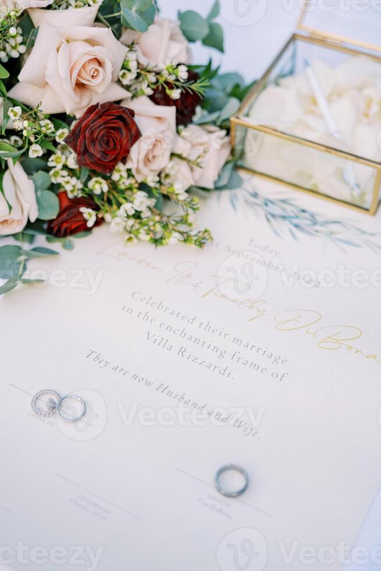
Edge to edge, the plain silver ring at 236,470 spans 2.2 centimeters.
From the image, the width of the dark red rose at 103,136 is estimated at 5.2 centimeters.
The estimate for the length of the cream rose at 71,69 is 8.4 centimeters.
